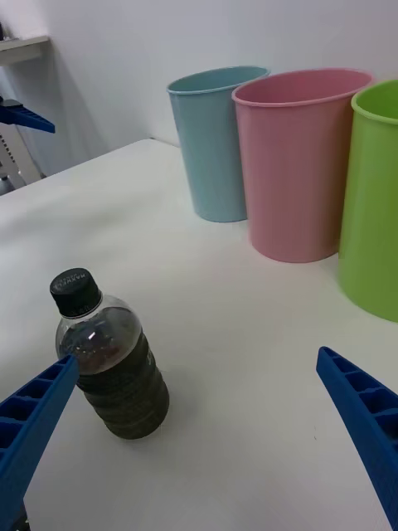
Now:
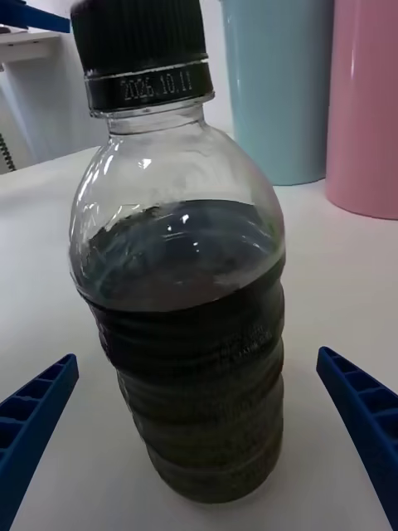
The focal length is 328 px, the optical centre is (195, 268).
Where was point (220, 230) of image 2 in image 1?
[104, 348]
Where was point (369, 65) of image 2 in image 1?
[255, 168]
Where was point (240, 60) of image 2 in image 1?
[183, 136]
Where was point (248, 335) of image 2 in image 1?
[122, 378]
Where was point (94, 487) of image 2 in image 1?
[79, 432]
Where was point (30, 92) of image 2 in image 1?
[25, 86]
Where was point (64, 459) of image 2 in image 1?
[64, 419]
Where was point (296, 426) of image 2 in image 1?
[179, 403]
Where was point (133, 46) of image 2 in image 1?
[69, 305]
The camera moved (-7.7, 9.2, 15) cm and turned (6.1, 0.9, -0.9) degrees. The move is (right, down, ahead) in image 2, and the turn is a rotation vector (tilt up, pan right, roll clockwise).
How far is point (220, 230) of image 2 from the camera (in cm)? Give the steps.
In image 1: (104, 348)
Lens distortion: small
With the camera's turn undone = (104, 348) rotated by (-6.1, -0.9, 0.9) degrees = (94, 385)
Parallax in y = 385 − 230 = 155 px
Pixels from centre = 385 − 268 = 117 px
Depth = (focal length × move down − pixels from centre × move ahead) ÷ parallax = (328 × 9.2 − 117 × 15) ÷ 155 = (3017.6 − 1755) ÷ 155 = 1262.6 ÷ 155 = 8.1 cm
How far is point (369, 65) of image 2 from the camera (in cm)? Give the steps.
In image 1: (255, 168)
Lens distortion: small
With the camera's turn undone = (255, 168) rotated by (-6.1, -0.9, 0.9) degrees = (249, 206)
Parallax in y = 206 − 65 = 141 px
Pixels from centre = 206 − 268 = -62 px
Depth = (focal length × move down − pixels from centre × move ahead) ÷ parallax = (328 × 9.2 − (-62) × 15) ÷ 141 = (3017.6 − (-930)) ÷ 141 = 3947.6 ÷ 141 = 28.0 cm
